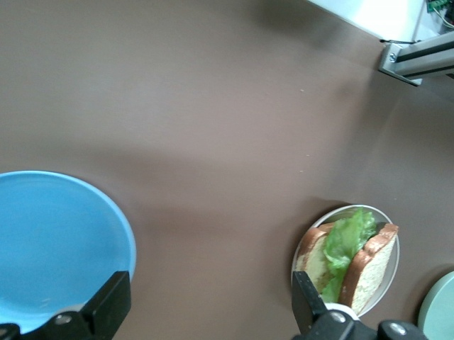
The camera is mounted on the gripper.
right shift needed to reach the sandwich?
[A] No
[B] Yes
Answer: B
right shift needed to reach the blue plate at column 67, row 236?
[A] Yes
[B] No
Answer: B
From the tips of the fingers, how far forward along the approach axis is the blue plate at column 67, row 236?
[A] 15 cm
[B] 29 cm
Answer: A
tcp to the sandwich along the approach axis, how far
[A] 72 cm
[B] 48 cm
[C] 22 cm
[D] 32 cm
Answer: C
